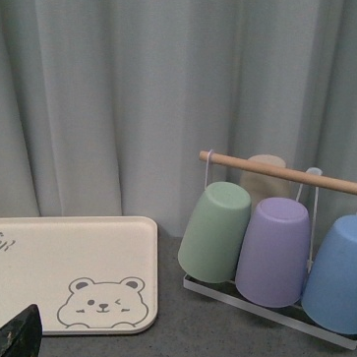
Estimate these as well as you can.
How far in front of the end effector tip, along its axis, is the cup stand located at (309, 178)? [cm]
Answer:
35.5 centimeters
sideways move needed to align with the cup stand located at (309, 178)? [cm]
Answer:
16.6 centimeters to the right
